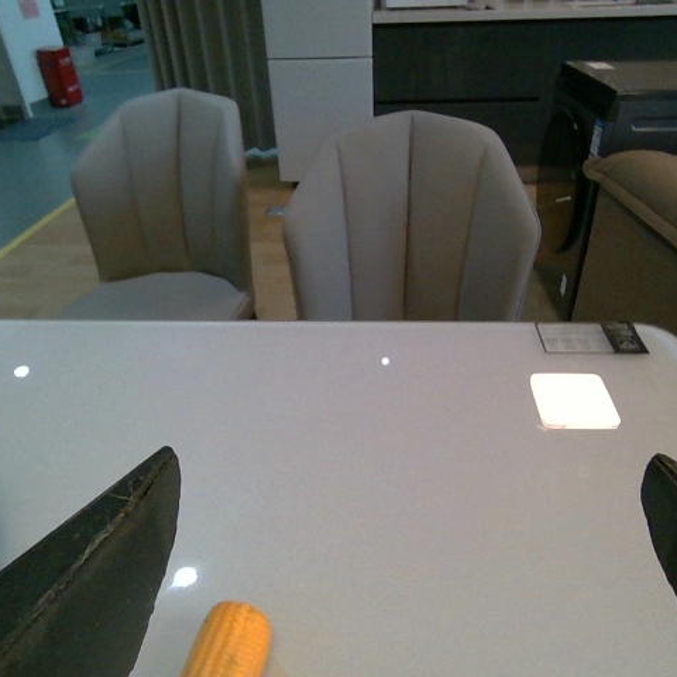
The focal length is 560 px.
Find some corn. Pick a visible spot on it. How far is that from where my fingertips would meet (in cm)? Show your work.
Where the fingertips would meet: at (408, 471), depth ≈ 10.0 cm
Corn: at (230, 648), depth ≈ 36.6 cm
Forward = object depth - fingertip depth = 36.6 - 10.0 = 26.6 cm
Right of the fingertips ≈ -9.6 cm
Down from the fingertips ≈ 17.7 cm
Distance = sqrt(forward^2 + right^2 + down^2) = sqrt(26.6^2 + (-9.6)^2 + 17.7^2) = 33.4 cm
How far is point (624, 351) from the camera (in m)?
0.759
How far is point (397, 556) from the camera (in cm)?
49.5
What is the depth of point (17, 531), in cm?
50.8
